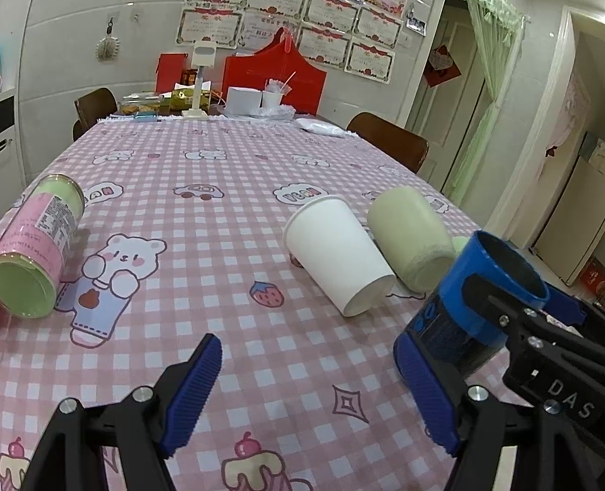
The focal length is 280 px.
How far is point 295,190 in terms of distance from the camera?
41.9cm

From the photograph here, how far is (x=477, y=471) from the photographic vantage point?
0.039 meters

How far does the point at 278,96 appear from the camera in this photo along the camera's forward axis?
868 millimetres

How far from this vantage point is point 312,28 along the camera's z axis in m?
1.045

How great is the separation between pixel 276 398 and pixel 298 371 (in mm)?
27

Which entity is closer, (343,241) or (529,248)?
(343,241)

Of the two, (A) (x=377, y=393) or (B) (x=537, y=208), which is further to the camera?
(B) (x=537, y=208)

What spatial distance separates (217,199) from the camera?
346 millimetres

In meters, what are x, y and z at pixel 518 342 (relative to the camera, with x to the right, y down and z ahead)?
(0.081, 0.035, 0.080)

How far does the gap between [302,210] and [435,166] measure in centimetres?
233.0

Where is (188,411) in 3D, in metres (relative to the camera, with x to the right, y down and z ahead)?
(-0.037, 0.052, 0.073)

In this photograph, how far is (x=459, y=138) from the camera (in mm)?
1936

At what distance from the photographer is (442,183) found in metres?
2.176

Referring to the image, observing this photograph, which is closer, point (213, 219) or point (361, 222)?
point (213, 219)

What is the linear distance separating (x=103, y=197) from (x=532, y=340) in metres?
0.412

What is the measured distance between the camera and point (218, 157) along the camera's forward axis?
46.8 cm

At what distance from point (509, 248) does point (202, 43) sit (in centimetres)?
83.5
